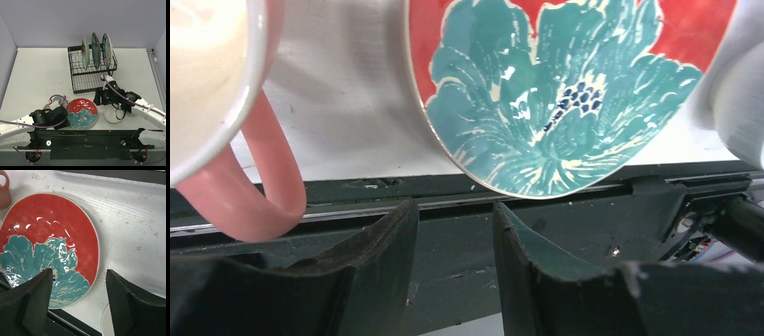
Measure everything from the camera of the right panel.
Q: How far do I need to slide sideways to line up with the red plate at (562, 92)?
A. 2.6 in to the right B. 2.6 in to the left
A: A. 2.6 in to the right
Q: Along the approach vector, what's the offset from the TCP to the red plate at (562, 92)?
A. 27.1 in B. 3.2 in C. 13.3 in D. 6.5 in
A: B. 3.2 in
